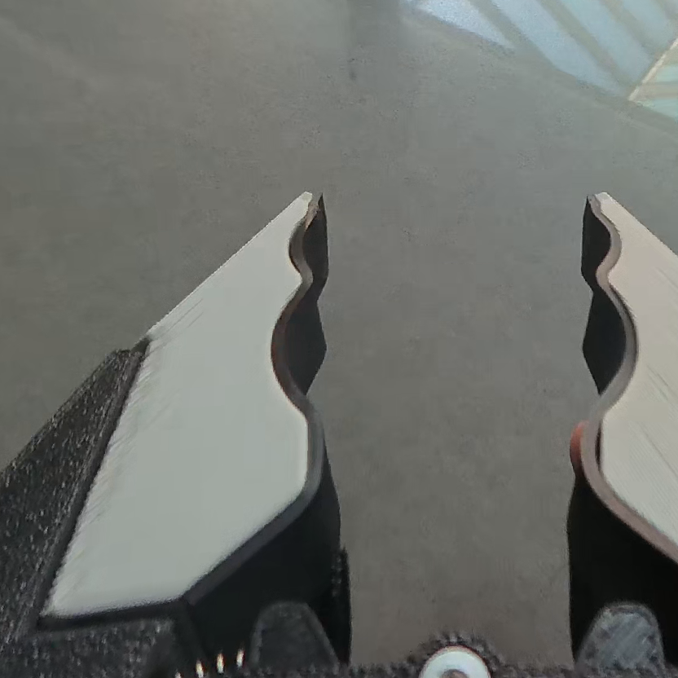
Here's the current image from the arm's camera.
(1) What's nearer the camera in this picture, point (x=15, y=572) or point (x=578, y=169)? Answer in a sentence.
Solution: Depth-wise, of point (x=15, y=572) and point (x=578, y=169), the nearer is point (x=15, y=572).
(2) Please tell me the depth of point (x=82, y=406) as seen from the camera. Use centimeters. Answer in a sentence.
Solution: The depth at point (x=82, y=406) is 9.1 centimeters.
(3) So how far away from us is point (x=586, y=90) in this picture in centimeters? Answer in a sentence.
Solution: The photo places point (x=586, y=90) at a depth of 22.9 centimeters.
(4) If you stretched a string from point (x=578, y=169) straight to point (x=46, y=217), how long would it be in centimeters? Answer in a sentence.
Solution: Measured in 3D, the distance from point (x=578, y=169) to point (x=46, y=217) is 18.3 centimeters.
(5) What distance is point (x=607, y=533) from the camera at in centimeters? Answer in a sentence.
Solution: From the lens, point (x=607, y=533) is about 7.0 centimeters away.
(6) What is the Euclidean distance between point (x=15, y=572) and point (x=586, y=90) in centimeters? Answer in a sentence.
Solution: A straight line from point (x=15, y=572) to point (x=586, y=90) would be 23.3 centimeters long.
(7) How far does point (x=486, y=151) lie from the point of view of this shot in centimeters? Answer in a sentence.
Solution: The depth of point (x=486, y=151) is 22.4 centimeters.
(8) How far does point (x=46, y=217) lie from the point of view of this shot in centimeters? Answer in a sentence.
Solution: The distance from the camera to point (x=46, y=217) is 24.2 centimeters.
